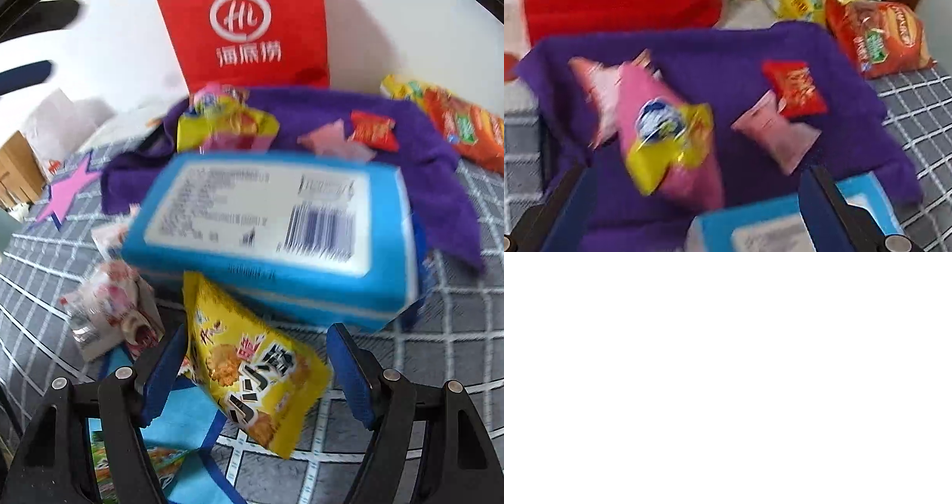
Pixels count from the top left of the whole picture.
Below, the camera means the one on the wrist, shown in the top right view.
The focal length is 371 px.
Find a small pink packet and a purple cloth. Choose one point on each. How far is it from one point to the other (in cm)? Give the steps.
Small pink packet: pixel (773, 133), depth ≈ 33.8 cm
Purple cloth: pixel (740, 73), depth ≈ 40.6 cm
Difference across the image ≈ 6.1 cm
Depth difference = 40.6 - 33.8 = 6.8 cm
Distance = √(difference across the image² + depth difference²) = √(6.1² + 6.8²) = 9.1 cm
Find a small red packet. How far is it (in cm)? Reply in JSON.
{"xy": [794, 88], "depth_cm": 38.7}
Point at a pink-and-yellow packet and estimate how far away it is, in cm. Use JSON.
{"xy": [668, 133], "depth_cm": 26.3}
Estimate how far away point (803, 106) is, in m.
0.379
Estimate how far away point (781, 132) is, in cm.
33.9
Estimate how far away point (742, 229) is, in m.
0.226
